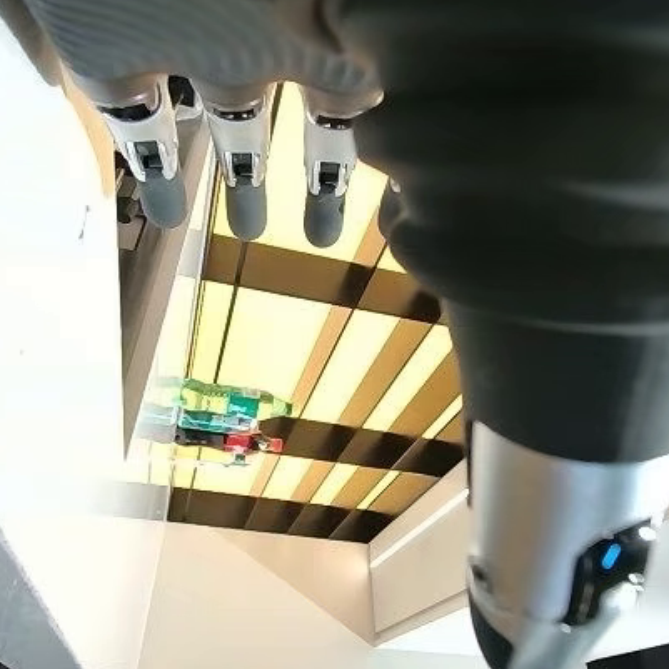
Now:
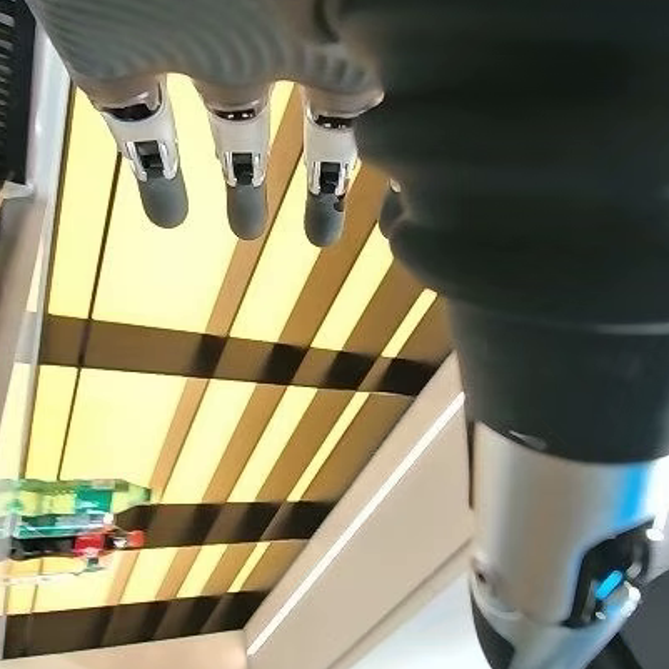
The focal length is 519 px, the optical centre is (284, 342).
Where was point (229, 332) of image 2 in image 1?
[377, 263]
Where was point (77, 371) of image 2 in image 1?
[234, 289]
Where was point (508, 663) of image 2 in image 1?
on the gripper
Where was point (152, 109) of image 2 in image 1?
on the gripper
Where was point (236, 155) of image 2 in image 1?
on the gripper
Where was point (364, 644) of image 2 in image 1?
hidden
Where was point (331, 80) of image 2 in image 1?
on the gripper
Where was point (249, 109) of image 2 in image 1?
on the gripper
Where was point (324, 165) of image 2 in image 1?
on the gripper
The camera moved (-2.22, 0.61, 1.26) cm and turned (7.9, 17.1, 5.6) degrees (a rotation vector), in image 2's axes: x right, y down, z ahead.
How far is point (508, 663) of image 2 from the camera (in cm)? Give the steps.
In image 1: it moves with the camera, so can't triangulate
Estimated depth: about 9.8 cm
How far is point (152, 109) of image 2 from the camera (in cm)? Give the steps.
In image 1: it moves with the camera, so can't triangulate
Estimated depth: about 12.5 cm
